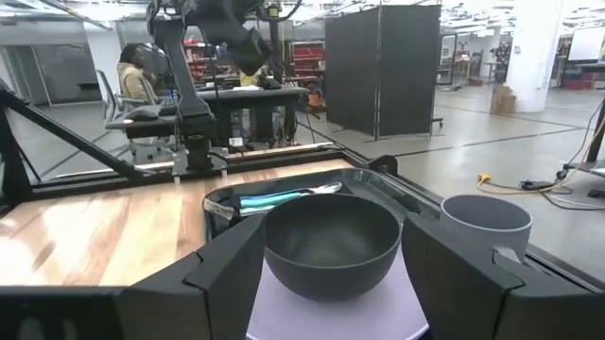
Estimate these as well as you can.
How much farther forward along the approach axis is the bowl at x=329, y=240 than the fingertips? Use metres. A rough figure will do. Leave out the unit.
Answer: 0.23
